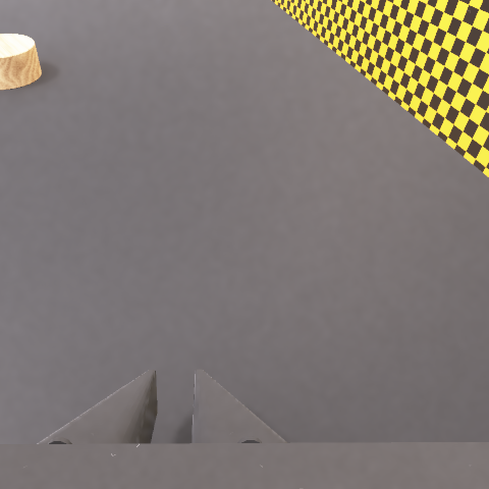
Image vertical correction to aim the fingers at the cylinder	up
Image vertical correction to aim the fingers at the point at (411, 243)	up
forward gap from fingertips along the gripper's axis to the cylinder (cm)	19.6
